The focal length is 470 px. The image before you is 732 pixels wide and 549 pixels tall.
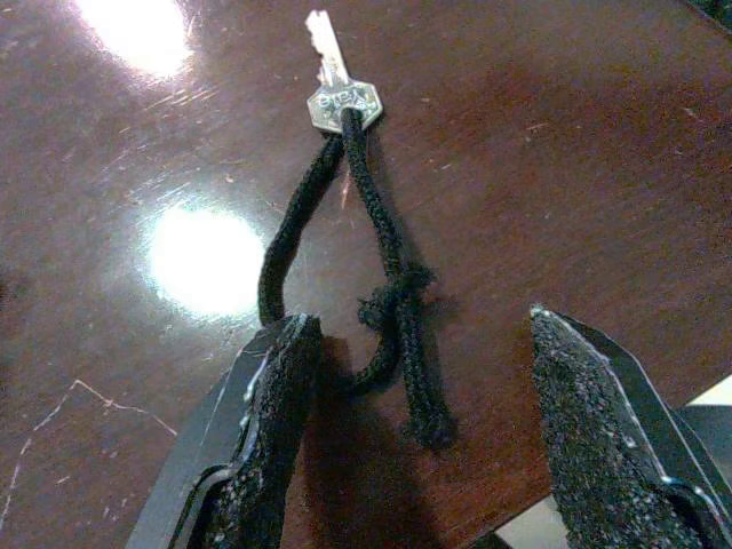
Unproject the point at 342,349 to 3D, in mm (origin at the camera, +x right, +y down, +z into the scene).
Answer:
(-7, 20, 119)

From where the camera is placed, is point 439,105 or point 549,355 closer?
point 549,355

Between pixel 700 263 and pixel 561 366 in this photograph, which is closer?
pixel 561 366

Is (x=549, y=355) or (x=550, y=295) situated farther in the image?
(x=550, y=295)

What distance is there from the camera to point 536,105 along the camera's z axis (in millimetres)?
142

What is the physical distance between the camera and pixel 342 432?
11.1cm

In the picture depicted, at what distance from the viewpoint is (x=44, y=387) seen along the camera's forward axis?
4.92 inches

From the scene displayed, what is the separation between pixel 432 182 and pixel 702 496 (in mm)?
98

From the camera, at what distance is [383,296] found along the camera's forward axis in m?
0.117

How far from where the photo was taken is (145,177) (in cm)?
15.0

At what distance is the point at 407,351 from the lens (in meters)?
0.111

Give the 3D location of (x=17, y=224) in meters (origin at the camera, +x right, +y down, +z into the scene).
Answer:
(-0.115, -0.015, 0.150)

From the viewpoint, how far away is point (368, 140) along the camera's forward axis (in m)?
0.145

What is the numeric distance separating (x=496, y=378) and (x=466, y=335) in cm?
1.3

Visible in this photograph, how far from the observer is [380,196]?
13.6 centimetres

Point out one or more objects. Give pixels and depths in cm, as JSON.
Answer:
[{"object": "single silver key", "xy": [342, 105], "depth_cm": 14.8}]

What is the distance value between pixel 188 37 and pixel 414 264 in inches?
5.11

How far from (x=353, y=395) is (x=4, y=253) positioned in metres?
0.122
